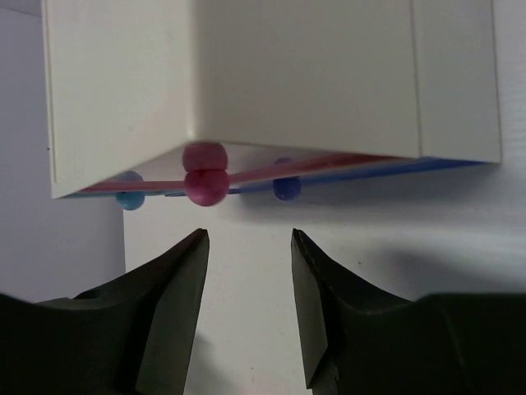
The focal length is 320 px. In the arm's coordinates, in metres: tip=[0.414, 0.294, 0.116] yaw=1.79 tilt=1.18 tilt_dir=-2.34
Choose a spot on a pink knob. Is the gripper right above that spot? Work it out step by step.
Pink knob: at (206, 185)
Spot straight below the gripper: (374, 228)
Offset right in the image ≈ 0.006 m (as if seen from straight overhead; perspective puts the point's pixel left of the landing spot)
Offset up in the image ≈ 0.023 m
Image right, in the arm's axes = (cos(yaw), sin(yaw)) = (cos(1.79), sin(1.79)) = (-0.217, 0.976)
Image up, in the arm's axes = (-sin(yaw), cos(yaw)) = (-0.976, -0.217)
Move = offset right · image right + offset up · image up = 0.006 · (-0.217, 0.976) + 0.023 · (-0.976, -0.217) = (-0.024, 0.001) m
New position = tip + move = (0.414, 0.294) + (-0.024, 0.001) = (0.390, 0.295) m
Distance to move = √((-0.024)² + 0.001²) = 0.024 m
Lined up (within 0.02 m)? 0.024 ≥ 0.02, so no
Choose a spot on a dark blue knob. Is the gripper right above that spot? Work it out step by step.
Dark blue knob: at (285, 188)
Spot straight below the gripper: (374, 228)
Offset right in the image ≈ -0.034 m
Offset up in the image ≈ 0.025 m
Image right, in the arm's axes = (cos(yaw), sin(yaw)) = (cos(1.79), sin(1.79)) = (-0.217, 0.976)
Image up, in the arm's axes = (-sin(yaw), cos(yaw)) = (-0.976, -0.217)
Move = offset right · image right + offset up · image up = -0.034 · (-0.217, 0.976) + 0.025 · (-0.976, -0.217) = (-0.017, -0.039) m
New position = tip + move = (0.414, 0.294) + (-0.017, -0.039) = (0.397, 0.255) m
Distance to move = √((-0.017)² + (-0.039)²) = 0.043 m
Lined up (within 0.02 m)? 0.043 ≥ 0.02, so no
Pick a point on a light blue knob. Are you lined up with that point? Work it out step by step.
Light blue knob: at (130, 198)
Spot straight below the gripper: (374, 228)
Offset right in the image ≈ -0.107 m
Offset up in the image ≈ 0.018 m
Image right, in the arm's axes = (cos(yaw), sin(yaw)) = (cos(1.79), sin(1.79)) = (-0.217, 0.976)
Image up, in the arm's axes = (-sin(yaw), cos(yaw)) = (-0.976, -0.217)
Move = offset right · image right + offset up · image up = -0.107 · (-0.217, 0.976) + 0.018 · (-0.976, -0.217) = (0.006, -0.108) m
New position = tip + move = (0.414, 0.294) + (0.006, -0.108) = (0.420, 0.186) m
Distance to move = √(0.006² + (-0.108)²) = 0.108 m
Lined up (within 0.02 m)? 0.108 ≥ 0.02, so no
